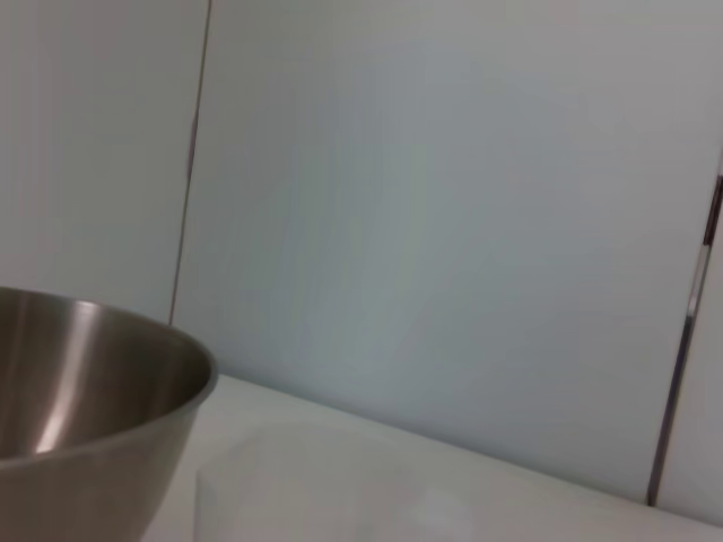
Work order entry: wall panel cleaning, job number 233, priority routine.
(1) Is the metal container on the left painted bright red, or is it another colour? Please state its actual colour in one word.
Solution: Silver
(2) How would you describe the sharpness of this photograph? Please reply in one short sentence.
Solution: The image is rather soft and lacks fine detail.
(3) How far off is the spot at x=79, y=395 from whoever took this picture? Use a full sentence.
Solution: The z-distance from the camera to the spot at x=79, y=395 is 12.1 in.
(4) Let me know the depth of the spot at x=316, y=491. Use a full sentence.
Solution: Along the camera's viewing axis, the spot at x=316, y=491 is 15.1 in out.
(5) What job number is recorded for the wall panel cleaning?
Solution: Job number 233
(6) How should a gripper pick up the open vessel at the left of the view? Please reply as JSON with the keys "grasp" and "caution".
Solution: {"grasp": "pinch the rim from above", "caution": "keep it level in case it holds something"}
